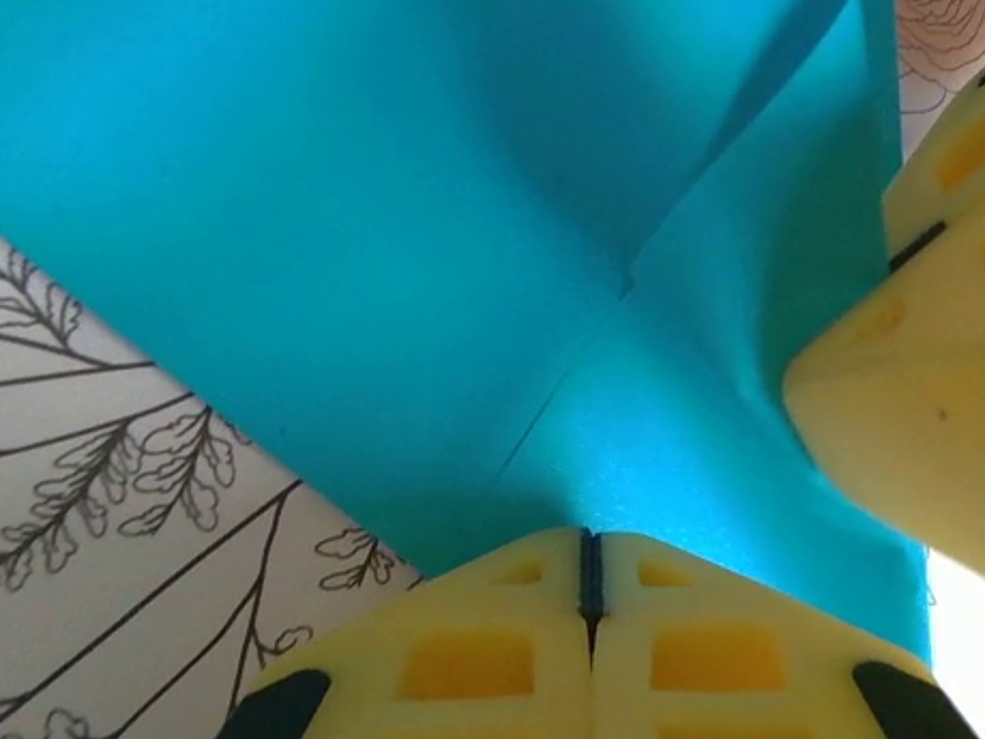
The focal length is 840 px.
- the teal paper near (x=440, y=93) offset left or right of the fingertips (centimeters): left: 1.6
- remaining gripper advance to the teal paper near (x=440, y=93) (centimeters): 2.1
